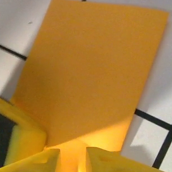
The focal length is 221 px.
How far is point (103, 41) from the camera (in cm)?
16.6
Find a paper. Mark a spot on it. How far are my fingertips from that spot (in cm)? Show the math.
Where the fingertips would meet: pixel (72, 159), depth ~ 9.3 cm
Paper: pixel (96, 65), depth ~ 16.4 cm
Forward = object depth - fingertip depth = 16.4 - 9.3 = 7.1 cm
Right of the fingertips ~ 1.9 cm
Down from the fingertips ~ -4.4 cm
Straight-line distance = sqrt(forward**2 + right**2 + down**2) = sqrt(7.1**2 + 1.9**2 + (-4.4)**2) = 8.6 cm
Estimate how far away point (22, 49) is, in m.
0.198
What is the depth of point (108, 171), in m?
0.070
